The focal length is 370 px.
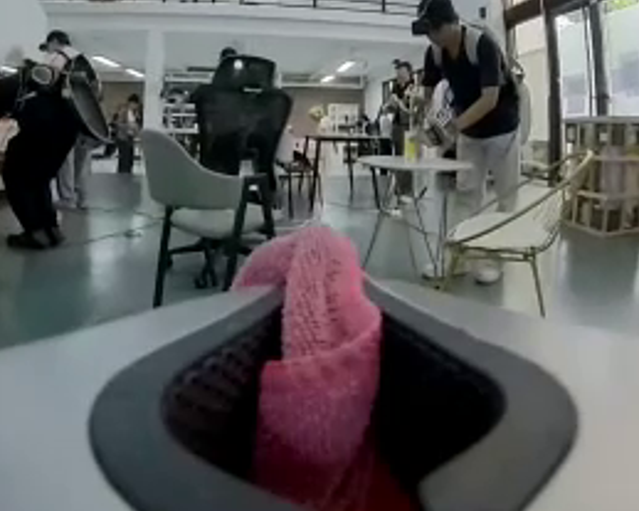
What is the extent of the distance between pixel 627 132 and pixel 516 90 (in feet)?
4.642

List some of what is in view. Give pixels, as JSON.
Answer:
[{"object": "pink towel", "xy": [319, 373]}]

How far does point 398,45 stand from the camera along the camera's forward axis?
5.411m

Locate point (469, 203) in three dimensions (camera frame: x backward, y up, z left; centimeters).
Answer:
(-192.3, 23.8, -79.9)

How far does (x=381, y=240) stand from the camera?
276.5 cm

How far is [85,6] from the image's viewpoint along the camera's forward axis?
163.19 inches

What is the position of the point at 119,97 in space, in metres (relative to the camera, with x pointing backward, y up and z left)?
(-5.400, 2.419, 3.425)

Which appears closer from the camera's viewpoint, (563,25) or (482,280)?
(482,280)

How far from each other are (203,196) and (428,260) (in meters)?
1.526

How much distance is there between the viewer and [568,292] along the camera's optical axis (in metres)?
1.815

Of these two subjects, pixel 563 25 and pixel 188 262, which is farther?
pixel 563 25

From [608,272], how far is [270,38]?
537.9 cm

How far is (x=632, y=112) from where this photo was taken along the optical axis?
10.319 ft

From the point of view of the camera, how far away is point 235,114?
5.274 feet

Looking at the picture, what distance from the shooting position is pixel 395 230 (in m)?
3.022

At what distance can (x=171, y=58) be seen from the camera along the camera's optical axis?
535.5 centimetres

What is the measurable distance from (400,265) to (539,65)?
418.8cm
